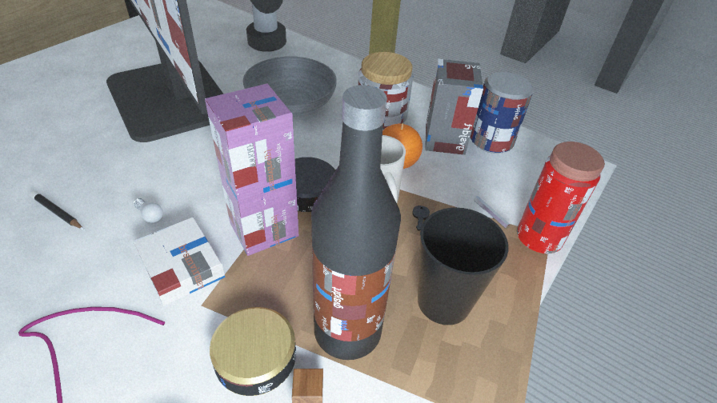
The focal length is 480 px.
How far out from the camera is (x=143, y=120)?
77.1 cm

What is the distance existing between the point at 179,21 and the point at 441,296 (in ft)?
1.354

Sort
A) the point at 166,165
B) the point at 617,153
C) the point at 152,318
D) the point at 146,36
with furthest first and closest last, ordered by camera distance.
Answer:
the point at 617,153 → the point at 146,36 → the point at 166,165 → the point at 152,318

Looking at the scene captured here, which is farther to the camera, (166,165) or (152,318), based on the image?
(166,165)

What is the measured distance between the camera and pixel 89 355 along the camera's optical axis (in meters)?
0.496

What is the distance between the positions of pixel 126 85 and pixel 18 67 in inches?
9.02

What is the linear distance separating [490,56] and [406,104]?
72.09 inches

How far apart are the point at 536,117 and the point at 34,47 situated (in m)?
1.853

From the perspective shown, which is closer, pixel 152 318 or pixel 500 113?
pixel 152 318

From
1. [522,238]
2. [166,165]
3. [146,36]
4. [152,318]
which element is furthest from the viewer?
[146,36]

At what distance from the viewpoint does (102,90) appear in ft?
2.763

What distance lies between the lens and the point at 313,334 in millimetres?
526

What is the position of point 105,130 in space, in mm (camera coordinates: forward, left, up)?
(762, 406, 114)

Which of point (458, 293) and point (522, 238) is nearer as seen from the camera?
point (458, 293)

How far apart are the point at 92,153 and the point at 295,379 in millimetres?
497

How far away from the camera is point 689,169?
1844 mm

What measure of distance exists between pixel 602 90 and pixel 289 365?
2.245 m

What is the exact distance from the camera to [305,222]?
2.112ft

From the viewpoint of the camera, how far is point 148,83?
0.848 metres

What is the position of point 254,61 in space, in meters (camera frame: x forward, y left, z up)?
(0.944, 0.206, 0.279)

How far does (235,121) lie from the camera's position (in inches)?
18.61

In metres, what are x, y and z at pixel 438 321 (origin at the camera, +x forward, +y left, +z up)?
(0.541, -0.091, -0.137)

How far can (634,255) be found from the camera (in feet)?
4.977
